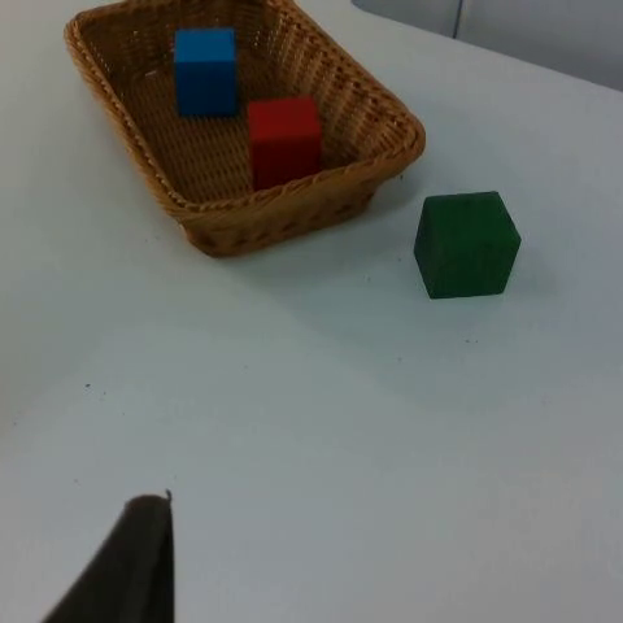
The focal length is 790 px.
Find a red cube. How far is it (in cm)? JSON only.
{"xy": [283, 126], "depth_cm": 56.7}
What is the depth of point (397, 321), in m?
0.523
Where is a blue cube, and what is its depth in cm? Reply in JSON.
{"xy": [205, 51], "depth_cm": 63.8}
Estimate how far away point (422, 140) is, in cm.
54.5
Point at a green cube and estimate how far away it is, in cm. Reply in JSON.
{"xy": [469, 239], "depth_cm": 49.9}
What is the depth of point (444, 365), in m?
0.497
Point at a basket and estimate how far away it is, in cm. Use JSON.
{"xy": [191, 161], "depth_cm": 63.1}
